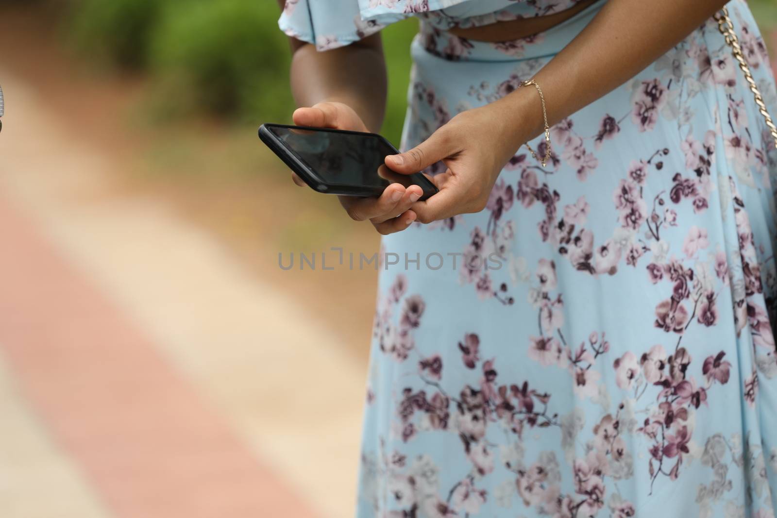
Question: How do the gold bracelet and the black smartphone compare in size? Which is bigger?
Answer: The black smartphone is bigger in reality.

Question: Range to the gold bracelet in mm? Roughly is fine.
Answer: Maybe 1148mm.

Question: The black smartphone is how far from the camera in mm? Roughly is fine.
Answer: Looks like 1092mm.

